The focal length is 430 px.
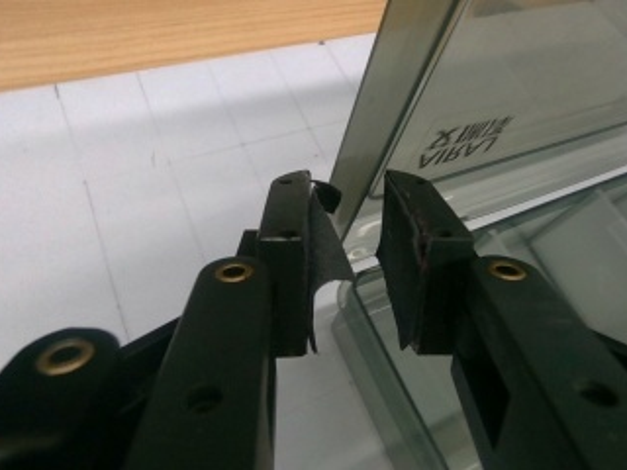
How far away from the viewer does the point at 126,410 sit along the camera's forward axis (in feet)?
0.209

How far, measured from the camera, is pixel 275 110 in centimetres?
18.9

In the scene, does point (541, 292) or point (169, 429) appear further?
point (541, 292)

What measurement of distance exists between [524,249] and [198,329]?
149 mm

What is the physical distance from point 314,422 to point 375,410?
2.0 centimetres

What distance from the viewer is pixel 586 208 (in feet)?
0.473

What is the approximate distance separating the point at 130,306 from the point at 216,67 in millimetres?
114

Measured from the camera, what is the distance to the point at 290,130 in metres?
0.185

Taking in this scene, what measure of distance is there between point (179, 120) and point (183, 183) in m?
0.031

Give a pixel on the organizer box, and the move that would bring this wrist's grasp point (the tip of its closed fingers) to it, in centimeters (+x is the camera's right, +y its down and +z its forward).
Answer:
(598, 243), offset (9.0, 0.8, 3.5)

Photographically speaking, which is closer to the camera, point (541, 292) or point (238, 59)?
point (541, 292)

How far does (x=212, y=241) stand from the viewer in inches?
6.16

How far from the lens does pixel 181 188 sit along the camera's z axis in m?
0.164

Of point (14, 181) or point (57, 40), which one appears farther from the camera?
point (57, 40)

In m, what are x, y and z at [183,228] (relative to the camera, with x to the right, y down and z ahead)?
(-0.048, -0.002, 0.157)

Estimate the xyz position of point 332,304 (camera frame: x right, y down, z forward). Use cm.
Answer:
(0.7, 2.5, 15.2)

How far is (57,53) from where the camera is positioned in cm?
20.7

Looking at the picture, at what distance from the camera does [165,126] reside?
0.176 meters
